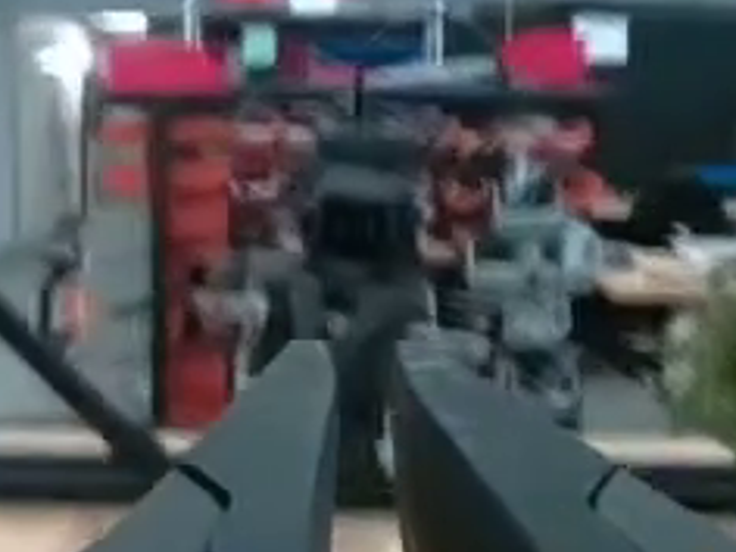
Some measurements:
Operator: Looking at this photo, what's the depth of point x=503, y=185? Write numbers in words.
Robot: Nine feet
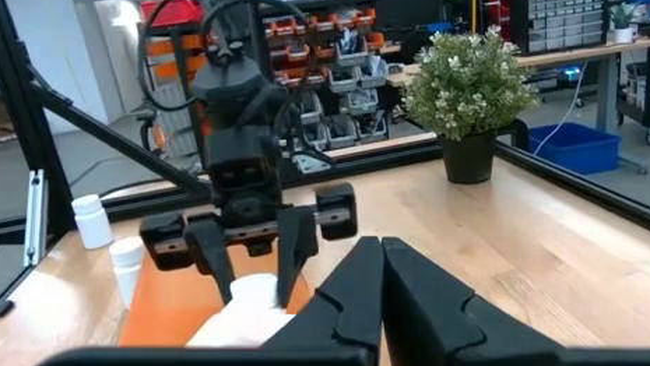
Operator: Looking at this photo, what's the depth of point x=2, y=301? Write numbers in words.
Robot: Two feet
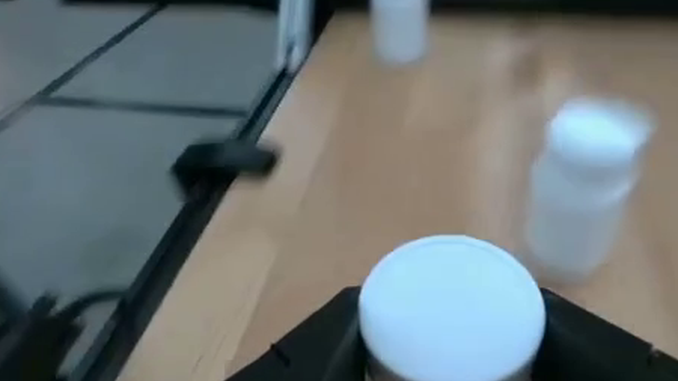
Operator: Looking at this photo, what's the depth of point x=409, y=198? Write numbers in words.
Robot: One foot
